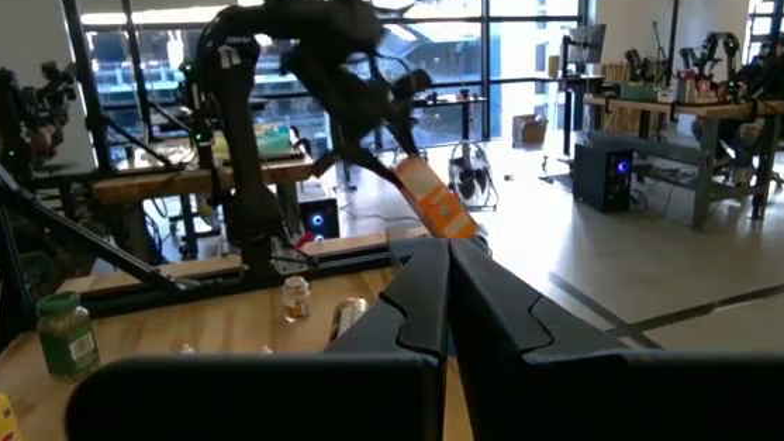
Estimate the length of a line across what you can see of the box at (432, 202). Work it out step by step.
Real size ≈ 4.7 cm
Opposite edges: (418, 214), (448, 190)
Size in the image = sqrt((448 - 418)^2 + (214 - 190)^2) = 38 px
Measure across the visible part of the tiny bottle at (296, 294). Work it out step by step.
Real size ≈ 6.7 cm
Opposite edges: (296, 276), (296, 320)
Size in the image = 320 - 276 = 44 px
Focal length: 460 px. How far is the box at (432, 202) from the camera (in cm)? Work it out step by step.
Depth = focal length * real size / size in the image = 460 * 4.7 / 38 = 56.9 cm
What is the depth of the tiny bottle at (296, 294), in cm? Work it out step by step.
Depth = focal length * real size / size in the image = 460 * 6.7 / 44 = 70.0 cm
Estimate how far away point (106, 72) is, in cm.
337.4
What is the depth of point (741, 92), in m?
3.162
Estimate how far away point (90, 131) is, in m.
1.679
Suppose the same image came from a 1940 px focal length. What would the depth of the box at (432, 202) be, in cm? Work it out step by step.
Depth = focal length * real size / size in the image = 1940 * 4.7 / 38 = 239.9 cm
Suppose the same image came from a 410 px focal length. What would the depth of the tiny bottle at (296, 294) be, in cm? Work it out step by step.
Depth = focal length * real size / size in the image = 410 * 6.7 / 44 = 62.4 cm
